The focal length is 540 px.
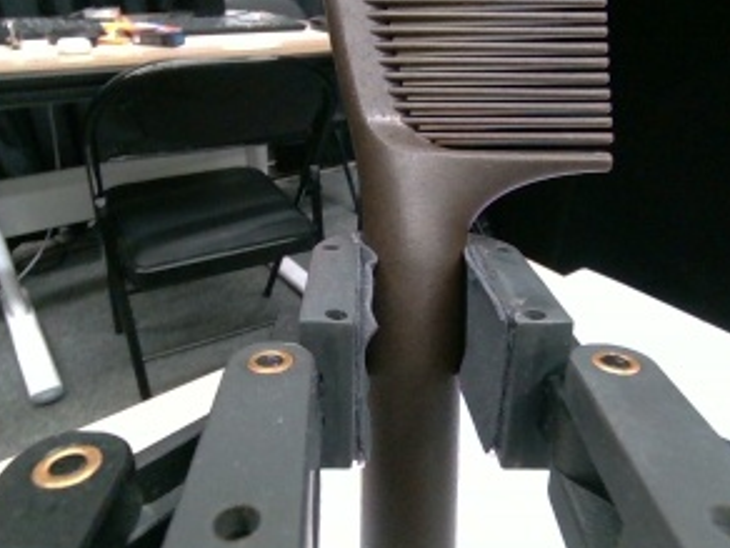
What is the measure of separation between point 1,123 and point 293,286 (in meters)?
0.951

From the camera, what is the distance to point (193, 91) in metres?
0.883

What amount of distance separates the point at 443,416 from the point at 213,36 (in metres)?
1.339

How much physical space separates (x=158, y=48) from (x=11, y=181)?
0.546m

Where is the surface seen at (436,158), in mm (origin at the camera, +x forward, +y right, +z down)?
(96, 13, -20)

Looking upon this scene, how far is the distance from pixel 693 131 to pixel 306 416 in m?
0.977

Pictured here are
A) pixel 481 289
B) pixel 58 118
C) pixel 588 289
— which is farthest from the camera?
pixel 58 118

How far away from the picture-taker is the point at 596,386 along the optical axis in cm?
6.8

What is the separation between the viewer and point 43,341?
1.355 metres

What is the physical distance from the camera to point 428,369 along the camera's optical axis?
0.100 metres

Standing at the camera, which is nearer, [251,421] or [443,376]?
[251,421]

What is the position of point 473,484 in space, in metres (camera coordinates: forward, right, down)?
(0.330, 0.067, 0.129)

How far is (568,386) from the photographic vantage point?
74 millimetres

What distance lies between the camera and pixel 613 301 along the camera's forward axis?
521mm

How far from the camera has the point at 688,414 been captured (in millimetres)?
63

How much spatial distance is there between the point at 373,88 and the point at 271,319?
1462 millimetres

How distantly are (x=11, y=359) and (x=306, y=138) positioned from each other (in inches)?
36.73

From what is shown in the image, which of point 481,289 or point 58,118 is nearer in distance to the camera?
point 481,289

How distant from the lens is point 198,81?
86.7 centimetres

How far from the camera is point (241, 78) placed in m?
0.905

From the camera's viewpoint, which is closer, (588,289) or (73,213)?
(588,289)

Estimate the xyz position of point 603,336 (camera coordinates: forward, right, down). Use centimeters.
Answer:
(46.9, 20.9, 5.5)

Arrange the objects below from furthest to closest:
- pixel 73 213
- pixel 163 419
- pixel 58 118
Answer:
1. pixel 58 118
2. pixel 73 213
3. pixel 163 419
